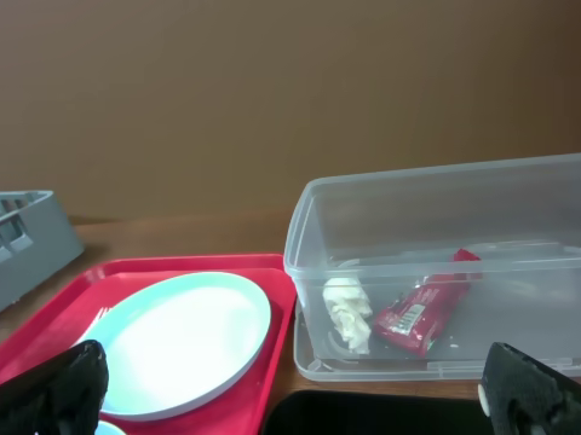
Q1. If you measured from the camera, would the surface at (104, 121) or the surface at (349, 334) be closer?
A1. The surface at (349, 334)

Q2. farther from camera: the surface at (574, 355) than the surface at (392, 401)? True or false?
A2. True

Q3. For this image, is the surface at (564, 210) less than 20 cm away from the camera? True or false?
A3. False

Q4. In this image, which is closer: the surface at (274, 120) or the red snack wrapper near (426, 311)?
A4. The red snack wrapper near (426, 311)

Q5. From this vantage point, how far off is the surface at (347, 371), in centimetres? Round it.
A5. 31 cm

